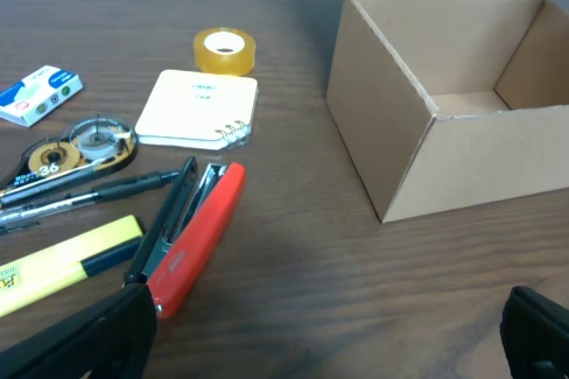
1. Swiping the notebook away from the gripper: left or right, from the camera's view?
left
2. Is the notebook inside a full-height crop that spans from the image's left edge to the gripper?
yes
